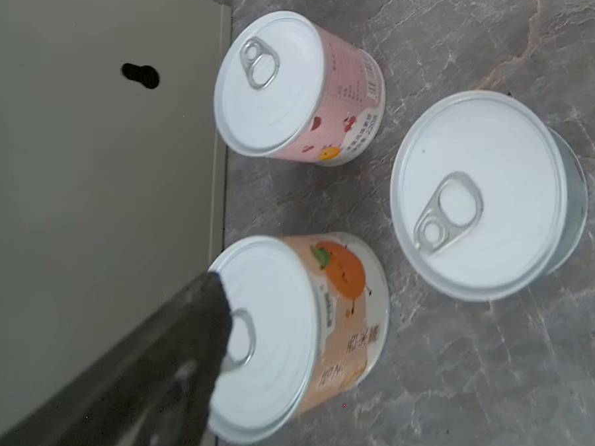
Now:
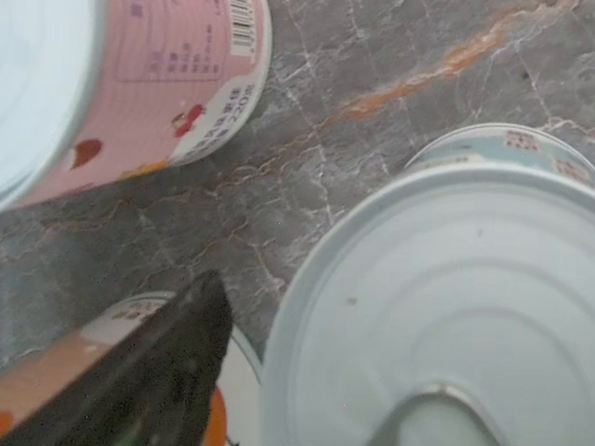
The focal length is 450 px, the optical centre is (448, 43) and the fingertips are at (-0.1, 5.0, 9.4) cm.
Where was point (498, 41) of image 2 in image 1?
[494, 78]
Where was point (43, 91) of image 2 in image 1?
[304, 97]
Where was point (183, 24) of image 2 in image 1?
[349, 77]
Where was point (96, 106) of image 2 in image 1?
[321, 102]
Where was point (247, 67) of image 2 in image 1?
[374, 104]
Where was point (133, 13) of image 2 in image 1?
[333, 69]
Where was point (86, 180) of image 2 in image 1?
[313, 142]
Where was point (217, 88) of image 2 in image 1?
[361, 110]
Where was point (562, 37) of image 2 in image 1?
[525, 71]
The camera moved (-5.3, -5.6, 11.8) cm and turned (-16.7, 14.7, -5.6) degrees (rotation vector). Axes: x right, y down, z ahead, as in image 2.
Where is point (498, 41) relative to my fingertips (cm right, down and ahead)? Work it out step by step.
Same point in image 1: (494, 78)
Lens distortion: small
Without the rotation = (494, 78) rotated by (16.7, -14.7, 5.6) degrees = (380, -57)
Disparity in x = 380 - 498 = -118 px
Pixels from centre = 380 - 448 = -68 px
Depth = (focal length * move right - pixels from centre * move ahead) / disparity = (450 * (-5.3) - (-68) * 11.8) / (-118) = (-2385 - (-802.4)) / (-118) = -1582.6 / (-118) = 13.4 cm
Right of the camera = (x - centre x) * depth / focal length = (498 - 448) * 13.4 / 450 = 1.5 cm
Down from the camera = (y - centre y) * depth / focal length = (41 - 43) * 13.4 / 450 = -0.1 cm
From the fingertips = (right, down, depth) - fingertips = (1.5, -0.1, 13.4) - (-0.1, 5.0, 9.4) = (1.6, -5.1, 4.0) cm
Between the fingers? no
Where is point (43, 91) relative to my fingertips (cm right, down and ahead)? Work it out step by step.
Same point in image 1: (304, 97)
Lens distortion: small
Without the rotation = (304, 97) rotated by (16.7, -14.7, 5.6) degrees = (160, -60)
Disparity in y = -60 - 91 = -151 px
Pixels from centre = -60 - 43 = -103 px
Depth = (focal length * move down - pixels from centre * move ahead) / disparity = (450 * (-5.6) - (-103) * 11.8) / (-151) = (-2520 - (-1215.4)) / (-151) = -1304.6 / (-151) = 8.6 cm
Right of the camera = (x - centre x) * depth / focal length = (43 - 448) * 8.6 / 450 = -7.7 cm
Down from the camera = (y - centre y) * depth / focal length = (91 - 43) * 8.6 / 450 = 0.9 cm
From the fingertips = (right, down, depth) - fingertips = (-7.7, 0.9, 8.6) - (-0.1, 5.0, 9.4) = (-7.6, -4.1, -0.8) cm
Between the fingers? no
